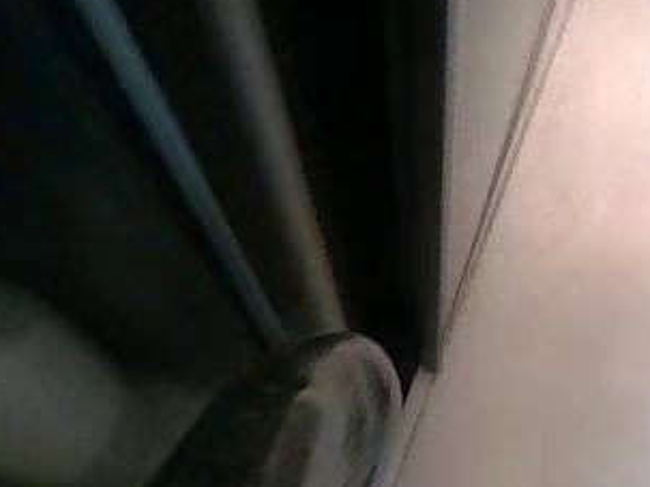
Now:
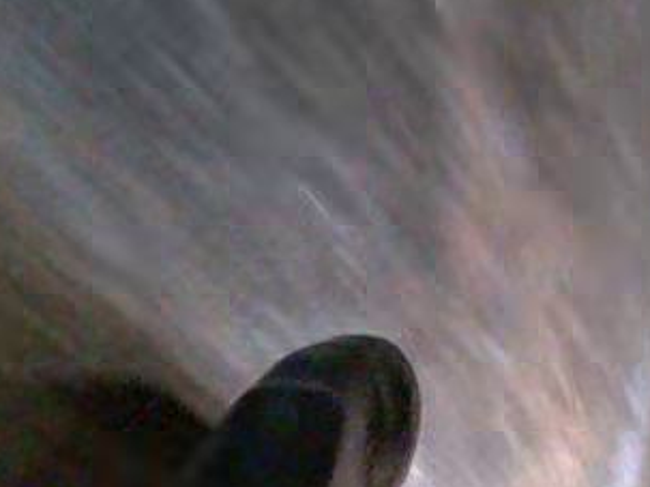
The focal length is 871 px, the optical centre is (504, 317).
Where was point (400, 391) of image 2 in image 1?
on the gripper
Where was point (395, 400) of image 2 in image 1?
on the gripper
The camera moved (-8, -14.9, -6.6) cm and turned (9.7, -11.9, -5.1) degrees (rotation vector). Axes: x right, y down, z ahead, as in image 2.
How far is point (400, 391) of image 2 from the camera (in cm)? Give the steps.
In image 1: it moves with the camera, so can't triangulate
Depth ≈ 10.3 cm
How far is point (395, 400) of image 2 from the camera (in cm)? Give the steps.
In image 1: it moves with the camera, so can't triangulate
Depth ≈ 10.2 cm
